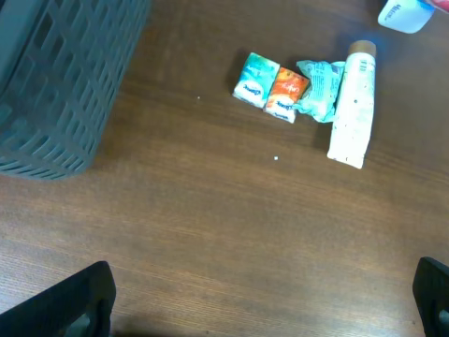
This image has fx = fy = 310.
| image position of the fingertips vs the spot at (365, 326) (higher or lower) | higher |
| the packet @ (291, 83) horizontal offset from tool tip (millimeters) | right by 37 |
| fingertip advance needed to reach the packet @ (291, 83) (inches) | 16.1 |
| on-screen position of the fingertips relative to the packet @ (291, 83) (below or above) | below |
